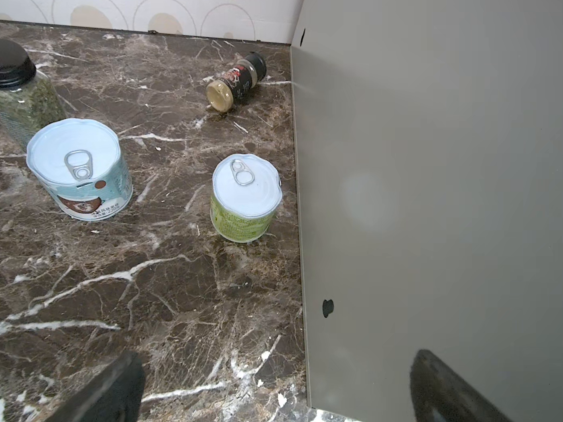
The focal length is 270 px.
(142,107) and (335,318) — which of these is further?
(142,107)

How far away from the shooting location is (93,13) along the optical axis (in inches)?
16.69

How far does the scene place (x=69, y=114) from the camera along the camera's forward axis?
33.2 cm

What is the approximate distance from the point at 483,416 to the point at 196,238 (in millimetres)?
281

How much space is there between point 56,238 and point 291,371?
0.267 m

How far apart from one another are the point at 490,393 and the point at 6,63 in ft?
1.237

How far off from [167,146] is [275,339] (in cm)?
25.8

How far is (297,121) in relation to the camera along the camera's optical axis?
1.364 feet

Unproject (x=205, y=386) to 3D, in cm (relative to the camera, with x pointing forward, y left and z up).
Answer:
(24.4, 7.0, -15.1)

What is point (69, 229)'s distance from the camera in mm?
272

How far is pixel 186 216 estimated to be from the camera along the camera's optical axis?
314 millimetres

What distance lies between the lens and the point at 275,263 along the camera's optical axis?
31.7 cm

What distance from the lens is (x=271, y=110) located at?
434mm

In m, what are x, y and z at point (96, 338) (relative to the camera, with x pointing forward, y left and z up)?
(0.238, 0.167, -0.108)

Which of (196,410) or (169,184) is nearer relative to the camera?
(196,410)

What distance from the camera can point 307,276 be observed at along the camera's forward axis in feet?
0.992

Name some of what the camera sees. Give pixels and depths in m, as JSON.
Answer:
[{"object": "black-lidded jar", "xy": [11, 86], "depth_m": 0.224}, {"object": "white-blue can", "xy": [79, 169], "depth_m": 0.242}, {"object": "green can", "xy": [246, 199], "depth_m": 0.276}, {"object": "small spice bottle", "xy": [238, 81], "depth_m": 0.391}]

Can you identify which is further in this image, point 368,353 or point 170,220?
point 170,220
